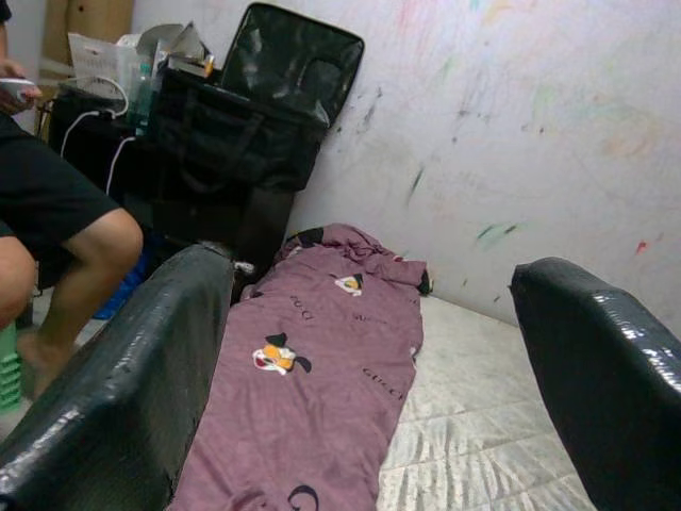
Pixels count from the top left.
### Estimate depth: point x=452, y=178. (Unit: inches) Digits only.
55.3

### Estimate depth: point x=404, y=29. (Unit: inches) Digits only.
52.9

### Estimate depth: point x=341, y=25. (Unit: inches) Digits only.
54.5

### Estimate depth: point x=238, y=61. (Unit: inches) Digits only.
57.0

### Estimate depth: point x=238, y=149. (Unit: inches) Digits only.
44.1

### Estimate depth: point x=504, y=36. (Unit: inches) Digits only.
50.4

